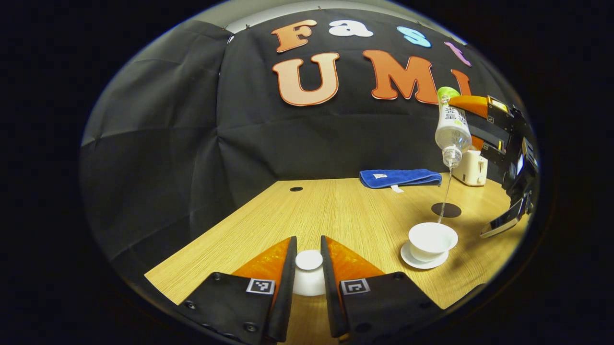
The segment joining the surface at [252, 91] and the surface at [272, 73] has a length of 14.4 centimetres.
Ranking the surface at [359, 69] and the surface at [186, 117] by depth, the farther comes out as the surface at [359, 69].
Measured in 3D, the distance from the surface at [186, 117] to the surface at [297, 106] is 48.5 centimetres.
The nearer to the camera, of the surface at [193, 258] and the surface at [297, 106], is the surface at [193, 258].
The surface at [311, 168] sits 73.0 centimetres from the camera.
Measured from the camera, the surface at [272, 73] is 56.8 centimetres away.
